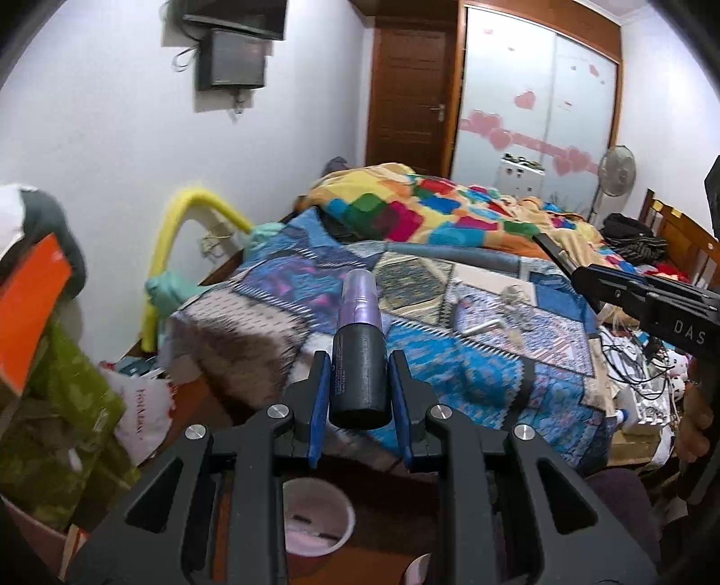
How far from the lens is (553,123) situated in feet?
5.203

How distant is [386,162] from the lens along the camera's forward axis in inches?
113.14

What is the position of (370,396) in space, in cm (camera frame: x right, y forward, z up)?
(0.4, 10.0, -4.0)

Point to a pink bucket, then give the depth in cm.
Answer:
(315,518), 51.9 cm

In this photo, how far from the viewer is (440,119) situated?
2.411 m

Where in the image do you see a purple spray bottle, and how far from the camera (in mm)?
[360, 347], 114 mm

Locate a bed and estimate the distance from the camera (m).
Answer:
(495,369), 0.411 m

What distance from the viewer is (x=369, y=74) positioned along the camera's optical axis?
91.23 inches

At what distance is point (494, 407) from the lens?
1.301ft

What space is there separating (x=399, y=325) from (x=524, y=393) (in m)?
0.258

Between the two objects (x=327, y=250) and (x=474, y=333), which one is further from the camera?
(x=327, y=250)

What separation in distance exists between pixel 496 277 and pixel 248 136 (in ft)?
4.413

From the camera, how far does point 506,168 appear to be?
168.9cm

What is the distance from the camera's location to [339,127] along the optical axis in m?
2.268

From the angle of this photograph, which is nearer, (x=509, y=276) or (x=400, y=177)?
(x=509, y=276)

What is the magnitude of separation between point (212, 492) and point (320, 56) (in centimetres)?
234.9

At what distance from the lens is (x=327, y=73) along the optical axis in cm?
171.5

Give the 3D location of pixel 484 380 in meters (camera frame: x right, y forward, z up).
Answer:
(0.202, 0.402, -0.147)

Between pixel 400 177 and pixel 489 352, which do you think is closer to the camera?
pixel 489 352

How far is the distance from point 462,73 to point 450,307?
2186mm
